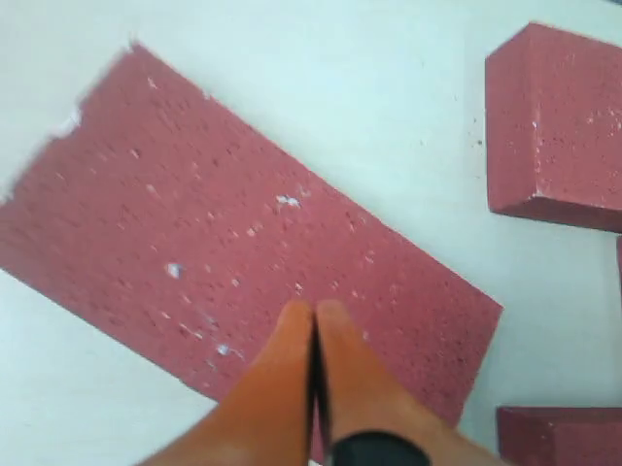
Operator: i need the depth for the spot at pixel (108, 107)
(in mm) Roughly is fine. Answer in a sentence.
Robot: The camera is separated from the spot at pixel (108, 107) by 228 millimetres.
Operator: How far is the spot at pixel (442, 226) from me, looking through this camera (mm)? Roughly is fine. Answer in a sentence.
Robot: As far as I can tell, the spot at pixel (442, 226) is 325 millimetres from the camera.
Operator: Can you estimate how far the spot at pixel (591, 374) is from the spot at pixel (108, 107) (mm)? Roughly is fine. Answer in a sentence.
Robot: The estimated distance from the spot at pixel (591, 374) to the spot at pixel (108, 107) is 349 millimetres.
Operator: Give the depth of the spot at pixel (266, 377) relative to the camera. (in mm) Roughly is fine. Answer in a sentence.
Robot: The camera is separated from the spot at pixel (266, 377) by 81 millimetres.
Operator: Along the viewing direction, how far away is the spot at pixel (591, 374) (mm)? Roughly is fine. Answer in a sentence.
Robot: Along the camera's viewing axis, the spot at pixel (591, 374) is 334 millimetres out.
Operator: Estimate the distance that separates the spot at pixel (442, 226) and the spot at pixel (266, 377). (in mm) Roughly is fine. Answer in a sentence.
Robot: distance from the spot at pixel (442, 226) to the spot at pixel (266, 377) is roughly 263 millimetres
